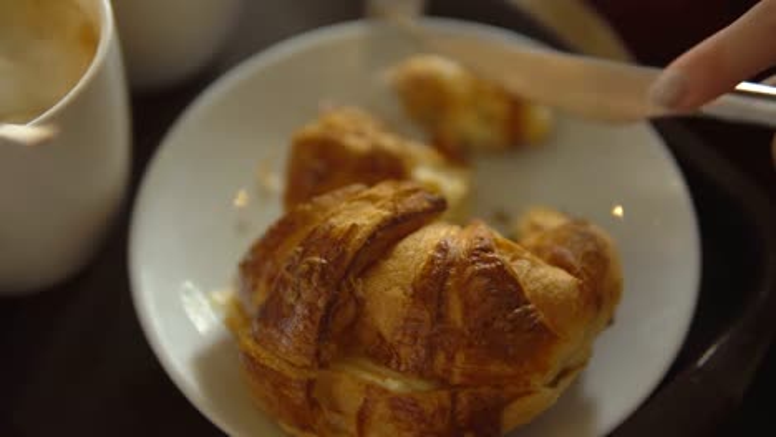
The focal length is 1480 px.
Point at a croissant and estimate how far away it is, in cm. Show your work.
Location: (367, 159)
Opposite edges: (291, 149), (470, 177)
Size in the image = sqrt((470 - 291)^2 + (177 - 149)^2) = 181 px
Real size ≈ 5.8 cm
Depth = focal length * real size / size in the image = 1480 * 5.8 / 181 = 47.4 cm
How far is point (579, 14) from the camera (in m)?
0.52
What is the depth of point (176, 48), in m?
0.50
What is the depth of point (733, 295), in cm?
46.3
